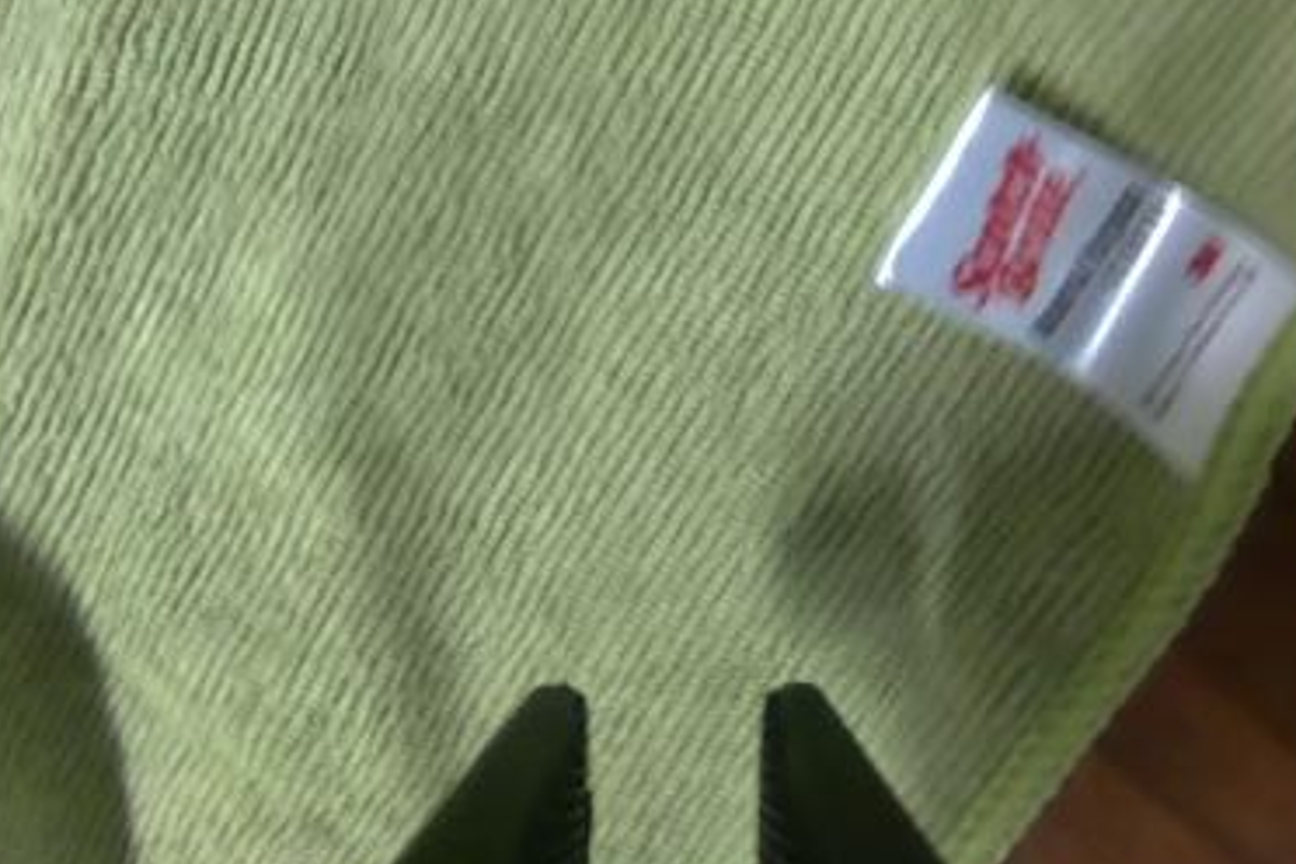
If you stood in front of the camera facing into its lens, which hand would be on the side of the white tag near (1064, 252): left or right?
left
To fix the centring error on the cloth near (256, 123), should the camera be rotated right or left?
left
